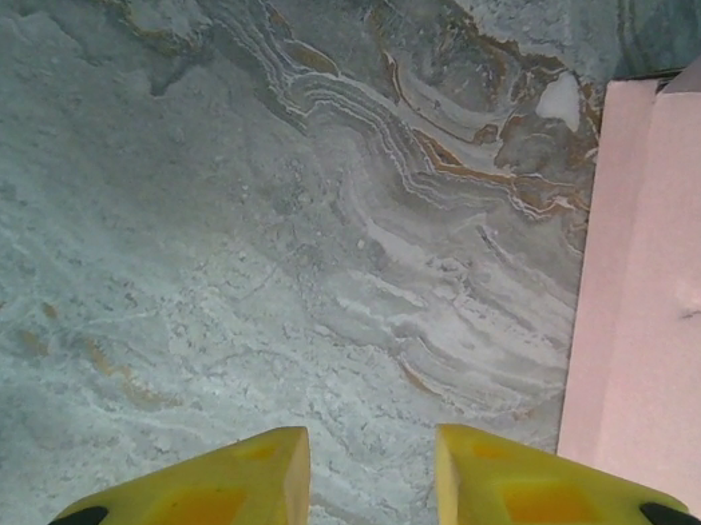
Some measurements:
(1) Distance of the spot at (257, 510) from the lens, in m?
Solution: Around 0.064 meters
(2) Need the farther of the spot at (294, 90) and the spot at (522, 166) from the camera.
Solution: The spot at (522, 166)
(3) the depth at the spot at (336, 310), in m?
Solution: Around 0.171 meters
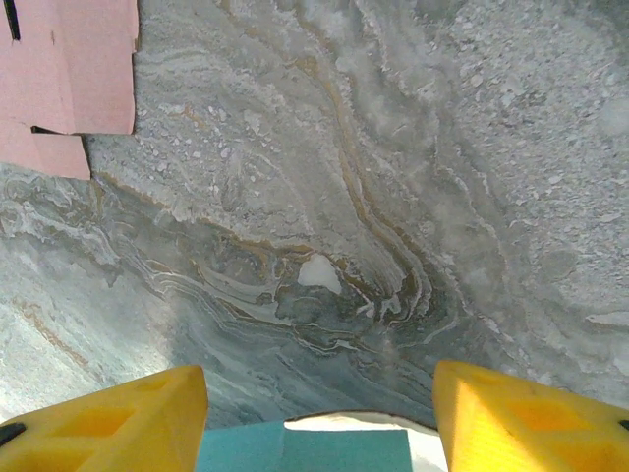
(4) Distance of the spot at (78, 200) from the lens, in m?
Solution: Around 0.220 meters
(5) Need the farther of the spot at (458, 105) and the spot at (130, 311) from the camera.
Solution: The spot at (130, 311)
(6) the depth at the spot at (341, 390), in m?
Solution: Around 0.193 meters
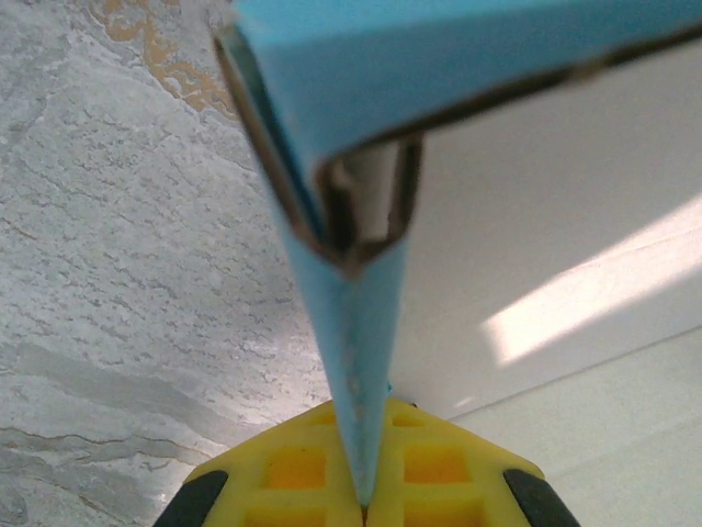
(7) Distance of the spot at (464, 191) from the lens, in m?
Solution: Around 0.130 meters
(8) Need the farther of the spot at (299, 148) and the spot at (649, 237) from the camera.
Solution: The spot at (649, 237)
(9) the depth at the spot at (18, 193), in m?
Solution: Around 0.124 meters
